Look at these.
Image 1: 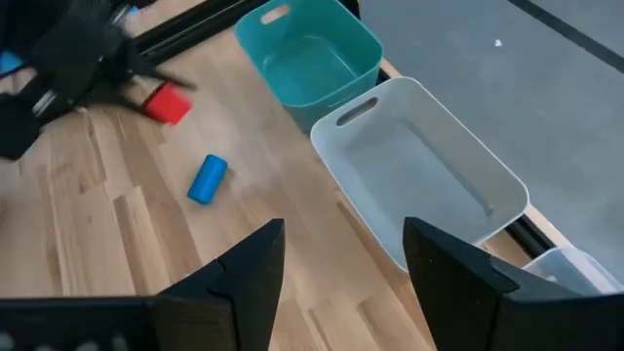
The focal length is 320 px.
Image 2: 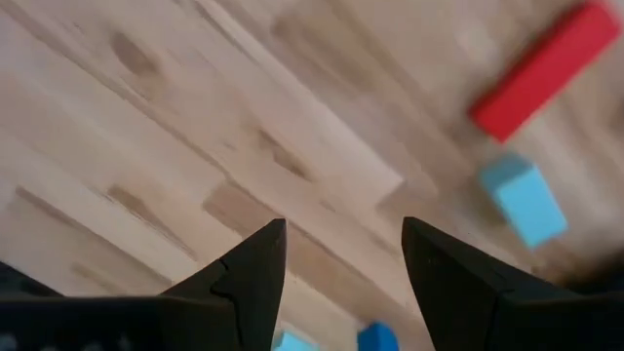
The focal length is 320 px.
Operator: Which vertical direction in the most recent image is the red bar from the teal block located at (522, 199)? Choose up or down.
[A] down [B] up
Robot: B
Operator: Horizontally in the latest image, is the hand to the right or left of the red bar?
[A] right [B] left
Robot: B
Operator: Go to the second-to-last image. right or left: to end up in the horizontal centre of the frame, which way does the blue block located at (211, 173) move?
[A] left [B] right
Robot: B
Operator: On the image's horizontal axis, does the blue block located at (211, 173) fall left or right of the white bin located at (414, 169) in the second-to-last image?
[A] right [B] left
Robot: B
